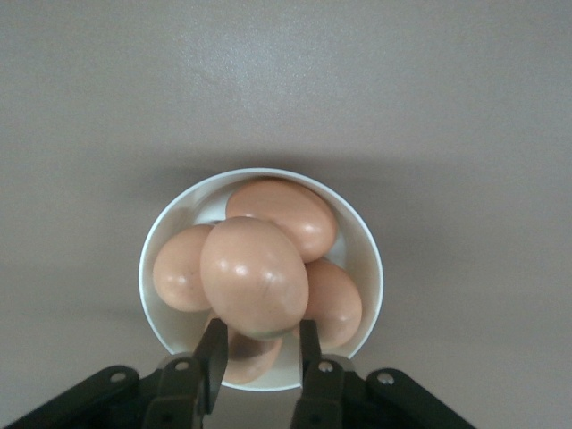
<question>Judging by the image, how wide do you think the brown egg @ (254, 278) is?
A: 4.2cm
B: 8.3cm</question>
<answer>A</answer>
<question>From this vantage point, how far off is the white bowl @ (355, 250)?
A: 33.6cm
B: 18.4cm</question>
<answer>B</answer>
